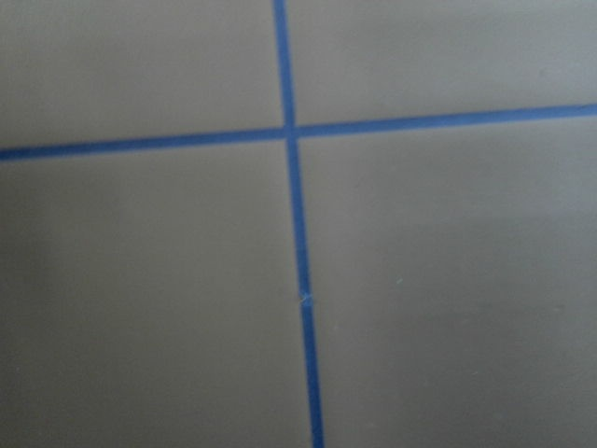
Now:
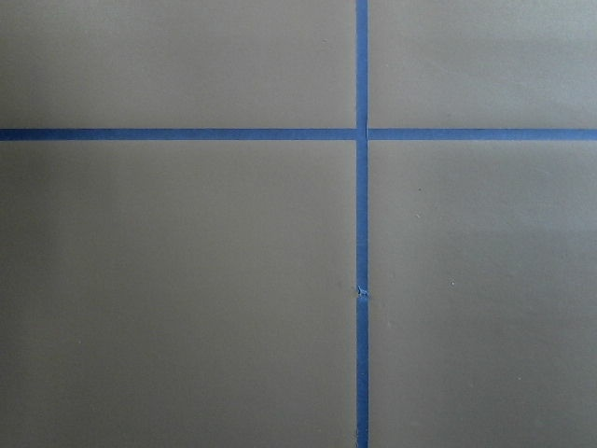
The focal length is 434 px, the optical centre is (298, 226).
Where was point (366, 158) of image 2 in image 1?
[297, 157]
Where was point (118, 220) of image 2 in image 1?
[45, 244]
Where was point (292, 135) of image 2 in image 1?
[218, 140]
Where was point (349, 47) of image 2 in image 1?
[270, 41]
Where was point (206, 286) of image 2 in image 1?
[143, 304]
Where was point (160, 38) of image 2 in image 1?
[70, 49]
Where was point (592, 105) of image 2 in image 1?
[533, 81]
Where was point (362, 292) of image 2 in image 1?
[305, 297]
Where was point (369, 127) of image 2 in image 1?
[298, 124]
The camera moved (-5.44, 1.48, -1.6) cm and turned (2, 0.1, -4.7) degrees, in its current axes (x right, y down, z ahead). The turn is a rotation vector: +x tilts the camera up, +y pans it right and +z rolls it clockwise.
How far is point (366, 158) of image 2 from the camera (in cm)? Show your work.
In image 1: (297, 157)
Lens distortion: small
Corrected for the turn = (297, 157) rotated by (-2, -0.1, 4.7) degrees = (301, 173)
Disparity in x = 301 − 366 = -65 px
Pixels from centre = 301 − 298 = 3 px
Depth = (focal length × move right − pixels from centre × move ahead) / disparity = (434 × (-5.44) − 3 × (-1.6)) / (-65) = (-2360.96 − (-4.8)) / (-65) = -2356.16 / (-65) = 36.2 cm
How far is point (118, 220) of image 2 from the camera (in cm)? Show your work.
In image 1: (45, 244)
Lens distortion: small
Corrected for the turn = (45, 244) rotated by (-2, -0.1, 4.7) degrees = (42, 238)
Disparity in x = 42 − 118 = -76 px
Pixels from centre = 42 − 298 = -256 px
Depth = (focal length × move right − pixels from centre × move ahead) / disparity = (434 × (-5.44) − (-256) × (-1.6)) / (-76) = (-2360.96 − 409.6) / (-76) = -2770.56 / (-76) = 36.5 cm
